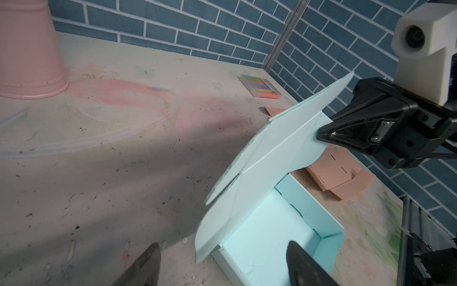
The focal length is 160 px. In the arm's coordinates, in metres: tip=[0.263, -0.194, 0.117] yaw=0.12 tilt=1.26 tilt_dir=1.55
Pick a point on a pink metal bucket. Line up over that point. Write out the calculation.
Pink metal bucket: pixel (34, 78)
Where the gripper would land: (178, 281)
Gap right in the image ≈ -0.230 m
Gap up in the image ≈ 0.191 m
Image right, in the arm's axes = (cos(yaw), sin(yaw)) = (cos(0.12), sin(0.12)) = (0.993, 0.120)
Image up, in the arm's axes = (-sin(yaw), cos(yaw)) = (-0.120, 0.993)
Move = gap right · image right + gap up · image up = -0.230 · (0.993, 0.120) + 0.191 · (-0.120, 0.993) = (-0.251, 0.162) m
Target = tip + move = (0.263, -0.194) + (-0.251, 0.162) = (0.012, -0.032) m
Length of the move = √((-0.251)² + 0.162²) = 0.299 m
Lined up before moving (within 0.02 m)? 0.299 ≥ 0.02, so no
